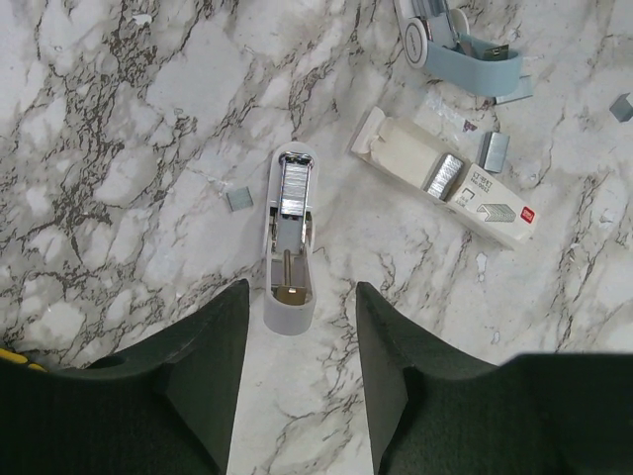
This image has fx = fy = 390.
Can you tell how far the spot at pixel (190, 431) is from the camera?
It's about 82 millimetres away.

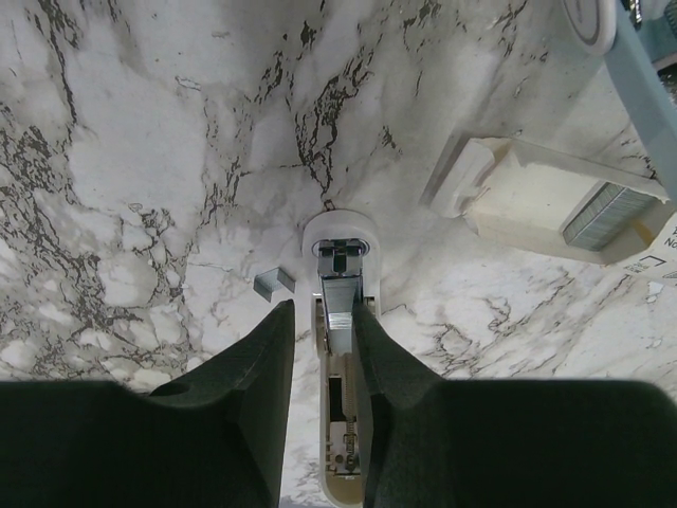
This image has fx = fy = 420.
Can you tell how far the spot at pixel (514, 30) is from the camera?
It's about 99 millimetres away.

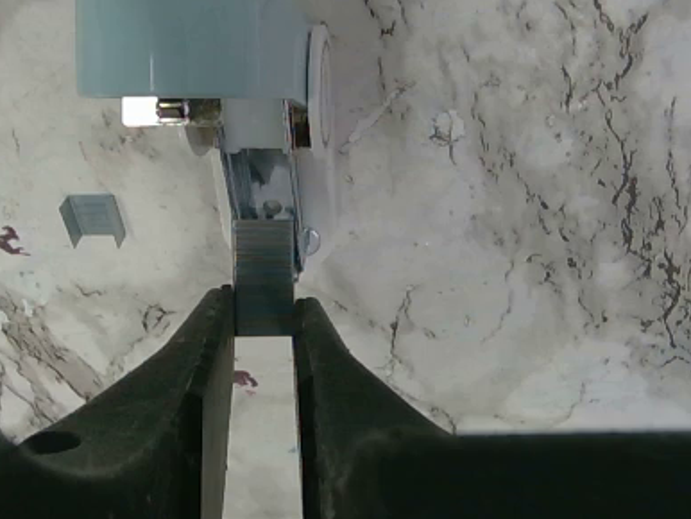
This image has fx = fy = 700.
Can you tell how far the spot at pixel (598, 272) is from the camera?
It's about 179 millimetres away.

